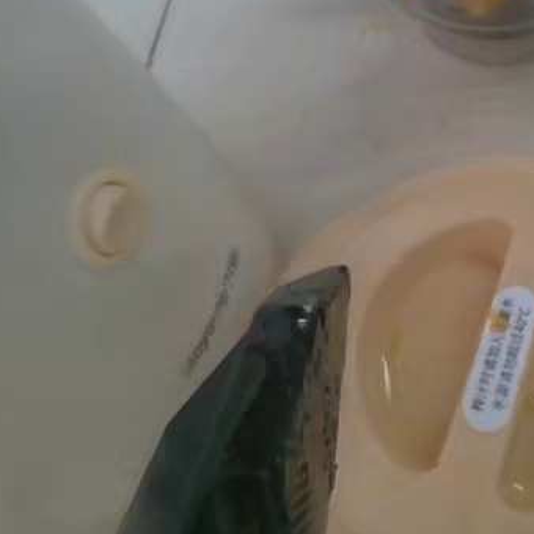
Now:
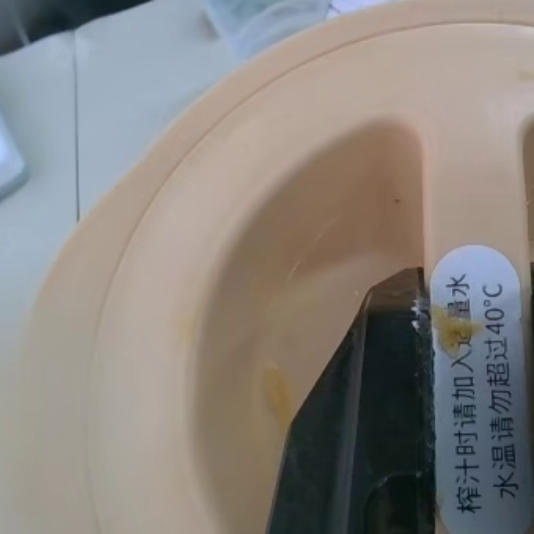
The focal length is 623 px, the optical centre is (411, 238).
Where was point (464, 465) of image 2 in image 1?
moved
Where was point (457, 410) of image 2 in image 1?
moved
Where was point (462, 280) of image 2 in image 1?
moved
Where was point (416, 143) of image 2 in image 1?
moved
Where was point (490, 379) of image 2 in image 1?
moved
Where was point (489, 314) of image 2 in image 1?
moved
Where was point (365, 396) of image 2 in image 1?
on the gripper
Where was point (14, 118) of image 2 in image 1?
out of view
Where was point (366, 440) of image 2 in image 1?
on the gripper
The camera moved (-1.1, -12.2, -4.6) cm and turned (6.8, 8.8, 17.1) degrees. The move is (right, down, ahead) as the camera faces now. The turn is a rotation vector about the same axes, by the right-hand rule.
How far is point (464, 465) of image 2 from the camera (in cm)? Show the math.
Same point in image 1: it moved, so can't triangulate
Estimated depth: about 7.7 cm
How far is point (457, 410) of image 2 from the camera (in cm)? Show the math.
Same point in image 1: it moved, so can't triangulate
Estimated depth: about 7.9 cm
